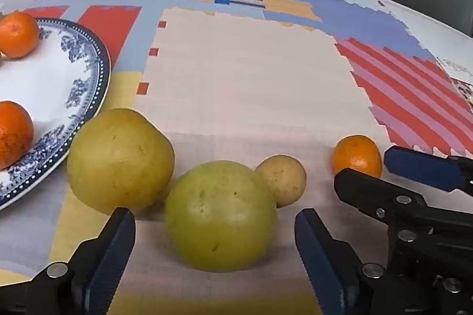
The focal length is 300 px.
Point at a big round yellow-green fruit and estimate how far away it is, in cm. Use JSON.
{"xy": [219, 208], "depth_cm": 10.5}
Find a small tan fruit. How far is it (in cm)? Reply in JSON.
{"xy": [283, 174], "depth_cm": 14.1}
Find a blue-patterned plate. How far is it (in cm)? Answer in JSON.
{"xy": [67, 89], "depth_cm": 18.2}
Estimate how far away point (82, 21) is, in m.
0.259
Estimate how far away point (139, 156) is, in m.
0.116
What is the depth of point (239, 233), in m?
0.105
